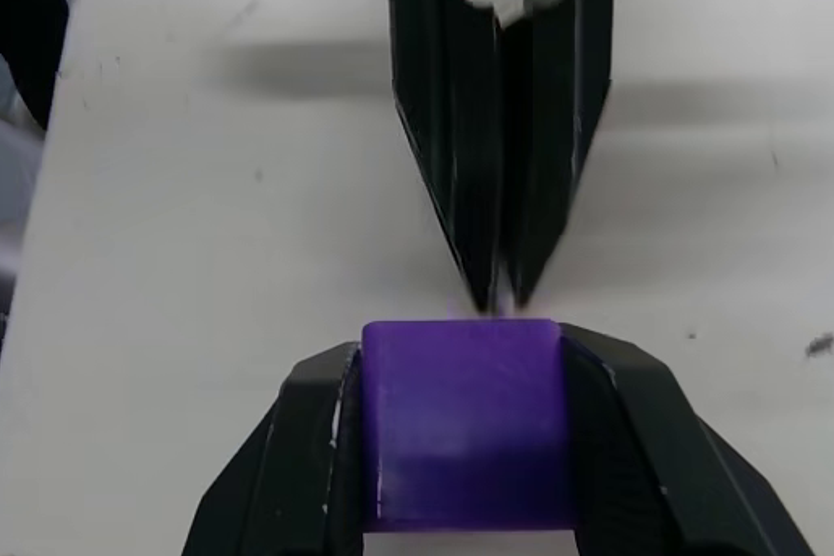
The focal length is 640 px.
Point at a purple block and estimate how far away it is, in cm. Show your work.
Position in the image: (465, 417)
Edge pixels: (463, 322), (469, 529)
Size in pixels = √((469 - 463)² + (529 - 322)²) = 207 px
Actual size ≈ 2.7 cm
Distance from the camera = focal length × actual size / size in pixels = 640 × 2.7 / 207 = 8.3 cm
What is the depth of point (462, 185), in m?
0.102
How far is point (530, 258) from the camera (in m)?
0.108
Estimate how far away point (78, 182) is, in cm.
14.4
